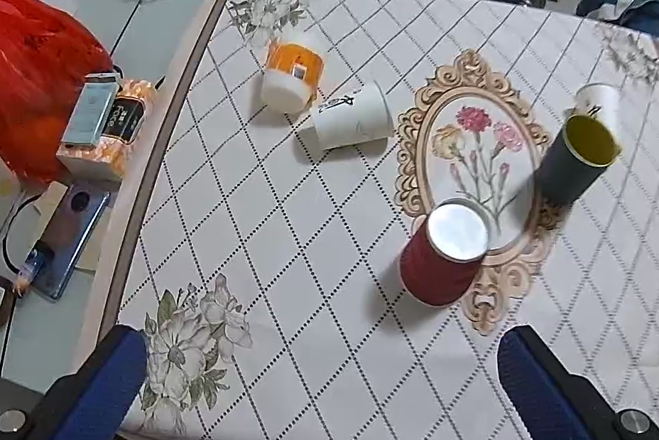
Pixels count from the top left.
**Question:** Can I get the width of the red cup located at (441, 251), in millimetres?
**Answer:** ~71 mm.

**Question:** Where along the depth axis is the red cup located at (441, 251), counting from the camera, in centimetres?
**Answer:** ~36.9 cm.

